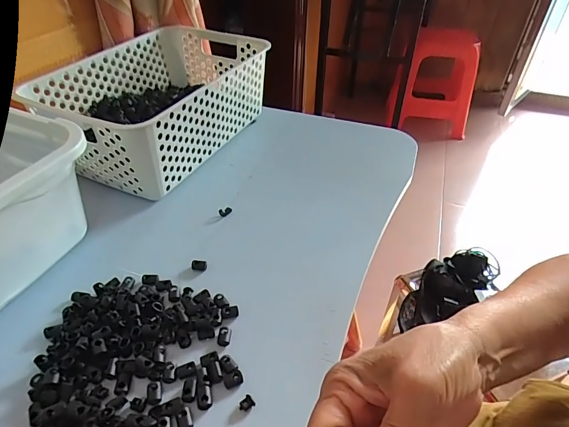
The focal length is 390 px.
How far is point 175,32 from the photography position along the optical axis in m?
0.625

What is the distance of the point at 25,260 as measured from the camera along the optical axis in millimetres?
354

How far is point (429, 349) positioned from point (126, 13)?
0.595m

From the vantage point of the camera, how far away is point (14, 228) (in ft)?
1.094

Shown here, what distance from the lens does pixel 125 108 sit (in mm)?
542

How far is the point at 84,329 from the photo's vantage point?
32.6cm

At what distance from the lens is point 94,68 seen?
1.749 feet

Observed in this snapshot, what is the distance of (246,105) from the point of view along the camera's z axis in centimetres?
57.4

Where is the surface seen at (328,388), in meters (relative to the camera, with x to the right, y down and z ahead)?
(0.025, 0.099, 0.217)

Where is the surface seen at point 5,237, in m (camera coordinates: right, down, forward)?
(-0.237, 0.020, 0.328)

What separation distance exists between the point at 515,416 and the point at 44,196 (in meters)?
0.471

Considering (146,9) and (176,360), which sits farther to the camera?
(146,9)

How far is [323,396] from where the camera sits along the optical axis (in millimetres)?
217

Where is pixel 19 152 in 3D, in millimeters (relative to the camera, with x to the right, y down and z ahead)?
(-288, -67, 419)

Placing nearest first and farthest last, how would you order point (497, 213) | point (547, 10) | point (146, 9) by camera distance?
point (146, 9) → point (547, 10) → point (497, 213)

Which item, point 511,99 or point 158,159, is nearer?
point 158,159

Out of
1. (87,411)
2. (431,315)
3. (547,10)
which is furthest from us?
(547,10)

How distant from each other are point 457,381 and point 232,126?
45.1 centimetres

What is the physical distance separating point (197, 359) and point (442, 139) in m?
1.743

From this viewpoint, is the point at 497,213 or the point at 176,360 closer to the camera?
the point at 176,360

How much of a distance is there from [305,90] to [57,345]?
154.6cm

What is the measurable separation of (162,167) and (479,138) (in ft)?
5.874

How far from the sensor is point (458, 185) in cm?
178.4
